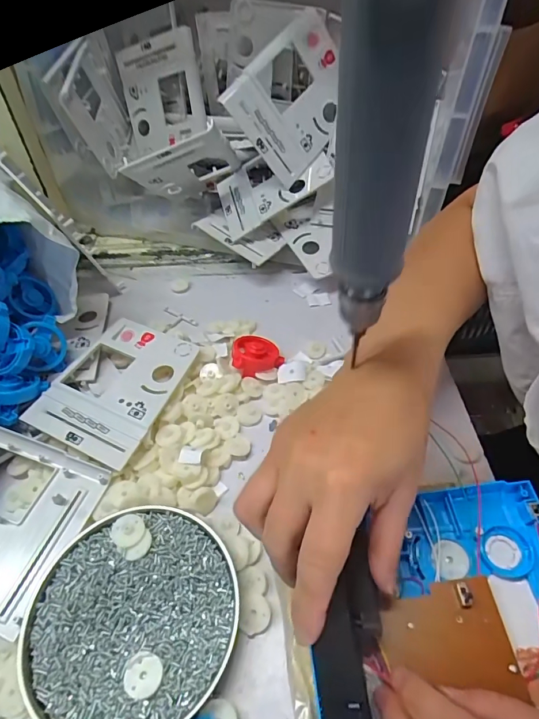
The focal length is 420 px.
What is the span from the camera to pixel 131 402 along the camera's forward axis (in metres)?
0.382

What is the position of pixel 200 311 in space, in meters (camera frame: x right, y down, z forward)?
(-0.083, -0.057, 0.506)

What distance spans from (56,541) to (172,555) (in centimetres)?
9.2

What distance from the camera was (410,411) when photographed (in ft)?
0.736

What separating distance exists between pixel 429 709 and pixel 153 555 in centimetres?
18.9

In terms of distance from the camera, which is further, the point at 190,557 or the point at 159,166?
the point at 159,166

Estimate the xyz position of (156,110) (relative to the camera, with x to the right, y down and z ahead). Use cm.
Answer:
(-15.6, -34.5, 58.4)

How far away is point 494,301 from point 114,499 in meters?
0.336

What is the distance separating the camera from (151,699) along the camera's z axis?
0.822 ft

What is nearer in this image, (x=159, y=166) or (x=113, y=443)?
(x=113, y=443)

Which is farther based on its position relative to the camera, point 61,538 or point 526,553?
point 61,538

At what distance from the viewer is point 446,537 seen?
281 millimetres

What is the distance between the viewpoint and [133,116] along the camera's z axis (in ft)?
1.959

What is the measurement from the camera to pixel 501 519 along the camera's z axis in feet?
0.922

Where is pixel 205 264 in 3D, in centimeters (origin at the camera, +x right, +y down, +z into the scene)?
(-8.7, -12.9, 57.4)

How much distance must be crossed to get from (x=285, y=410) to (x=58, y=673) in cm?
24.9

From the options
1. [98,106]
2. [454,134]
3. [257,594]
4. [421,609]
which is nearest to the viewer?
[421,609]

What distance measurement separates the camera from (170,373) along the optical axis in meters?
0.402

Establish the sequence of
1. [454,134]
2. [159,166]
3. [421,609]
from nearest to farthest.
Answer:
[421,609]
[454,134]
[159,166]

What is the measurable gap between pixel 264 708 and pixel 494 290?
324 mm

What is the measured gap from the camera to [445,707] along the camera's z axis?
0.634 ft

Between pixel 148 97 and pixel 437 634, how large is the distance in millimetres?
671

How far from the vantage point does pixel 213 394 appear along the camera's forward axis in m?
0.405
